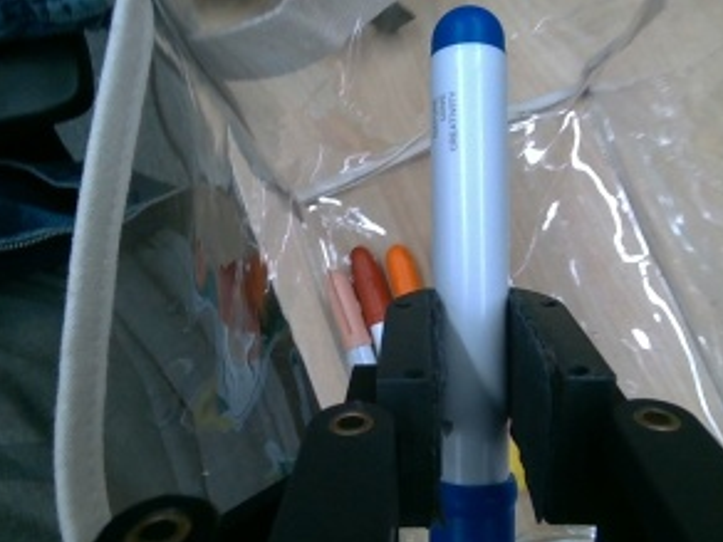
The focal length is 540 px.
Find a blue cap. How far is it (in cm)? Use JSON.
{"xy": [466, 25], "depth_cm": 12.9}
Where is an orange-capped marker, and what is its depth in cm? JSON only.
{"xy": [404, 275], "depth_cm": 30.4}
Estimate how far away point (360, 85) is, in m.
0.34
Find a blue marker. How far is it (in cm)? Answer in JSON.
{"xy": [471, 538], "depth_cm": 10.6}
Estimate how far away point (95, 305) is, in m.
0.11
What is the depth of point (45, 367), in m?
0.28
